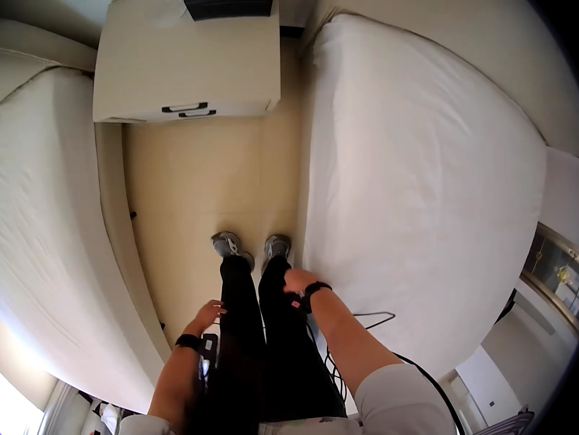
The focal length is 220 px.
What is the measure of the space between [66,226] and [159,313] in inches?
36.03

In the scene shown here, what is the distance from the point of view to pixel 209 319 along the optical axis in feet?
1.609

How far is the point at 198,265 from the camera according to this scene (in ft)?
3.433

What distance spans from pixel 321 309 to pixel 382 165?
33.8cm

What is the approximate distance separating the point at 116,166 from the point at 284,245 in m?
0.784

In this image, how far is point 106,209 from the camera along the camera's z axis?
0.614 meters

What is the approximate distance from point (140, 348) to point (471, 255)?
4.422 feet

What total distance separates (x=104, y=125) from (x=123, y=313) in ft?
2.370

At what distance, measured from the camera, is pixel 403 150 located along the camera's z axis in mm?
447

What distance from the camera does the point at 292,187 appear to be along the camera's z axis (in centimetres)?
100.8

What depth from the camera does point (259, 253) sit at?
41.09 inches

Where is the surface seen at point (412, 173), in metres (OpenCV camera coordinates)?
(0.298, -0.103, 0.469)

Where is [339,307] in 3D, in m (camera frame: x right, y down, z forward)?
(0.103, 0.179, 0.413)

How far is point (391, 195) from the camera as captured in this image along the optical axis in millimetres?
486

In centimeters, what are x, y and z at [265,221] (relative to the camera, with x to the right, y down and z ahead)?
(-11.3, 1.8, 102.5)

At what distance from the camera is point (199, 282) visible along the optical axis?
105.5cm

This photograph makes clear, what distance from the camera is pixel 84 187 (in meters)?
0.478
